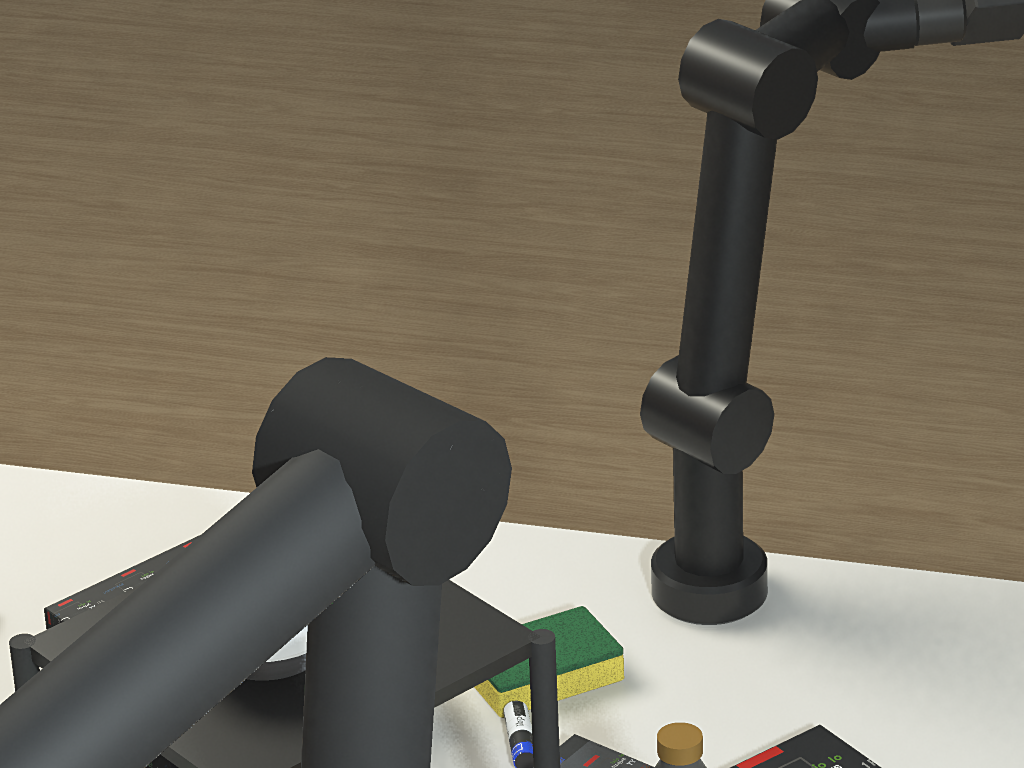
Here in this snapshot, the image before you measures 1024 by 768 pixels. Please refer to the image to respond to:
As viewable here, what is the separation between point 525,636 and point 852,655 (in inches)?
18.60

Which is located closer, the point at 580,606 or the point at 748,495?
the point at 580,606

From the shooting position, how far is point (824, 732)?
270.9 cm

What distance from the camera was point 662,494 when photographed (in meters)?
4.610

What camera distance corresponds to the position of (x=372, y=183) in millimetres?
5361

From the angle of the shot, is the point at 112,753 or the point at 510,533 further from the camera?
the point at 510,533

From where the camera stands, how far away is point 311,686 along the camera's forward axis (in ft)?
6.893

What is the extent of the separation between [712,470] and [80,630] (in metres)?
0.575

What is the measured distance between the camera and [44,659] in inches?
96.19

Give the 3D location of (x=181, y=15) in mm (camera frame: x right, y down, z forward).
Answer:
(-520, -580, 5884)

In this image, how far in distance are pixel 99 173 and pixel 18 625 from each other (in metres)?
2.561

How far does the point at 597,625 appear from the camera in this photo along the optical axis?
2835 millimetres

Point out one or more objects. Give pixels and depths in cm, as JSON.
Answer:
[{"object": "battery", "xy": [519, 734], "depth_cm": 273.7}]

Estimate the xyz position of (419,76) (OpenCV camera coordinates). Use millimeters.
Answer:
(-140, -466, 5660)

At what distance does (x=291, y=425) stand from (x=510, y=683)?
30.05 inches

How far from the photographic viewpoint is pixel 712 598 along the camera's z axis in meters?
2.865

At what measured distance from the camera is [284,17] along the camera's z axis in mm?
5863

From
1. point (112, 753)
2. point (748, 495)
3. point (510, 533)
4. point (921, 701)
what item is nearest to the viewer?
point (112, 753)
